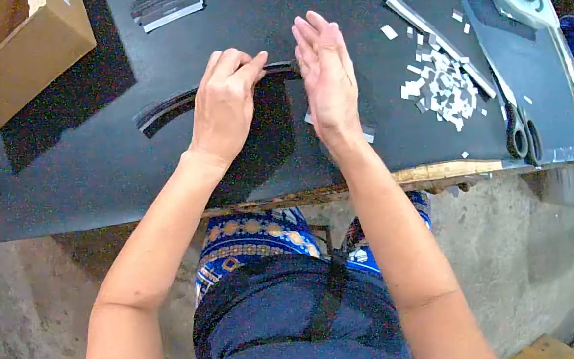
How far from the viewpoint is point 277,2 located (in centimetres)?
35.6

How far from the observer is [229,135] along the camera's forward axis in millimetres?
297

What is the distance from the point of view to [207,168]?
295 millimetres

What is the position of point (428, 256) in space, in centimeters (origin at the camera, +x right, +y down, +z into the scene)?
(15.1, 7.5, 28.2)

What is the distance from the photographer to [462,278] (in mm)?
1112

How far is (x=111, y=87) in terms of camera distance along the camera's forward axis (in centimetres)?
34.4

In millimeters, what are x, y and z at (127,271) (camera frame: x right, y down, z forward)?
(-165, 96, 273)

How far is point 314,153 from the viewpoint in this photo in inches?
13.86

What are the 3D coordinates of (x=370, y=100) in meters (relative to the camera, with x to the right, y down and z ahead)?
(0.105, -0.097, 0.352)

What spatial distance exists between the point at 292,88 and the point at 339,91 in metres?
0.10

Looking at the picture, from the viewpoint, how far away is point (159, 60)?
0.35 meters

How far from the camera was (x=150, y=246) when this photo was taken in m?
0.28

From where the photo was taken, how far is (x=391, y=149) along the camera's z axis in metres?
0.35
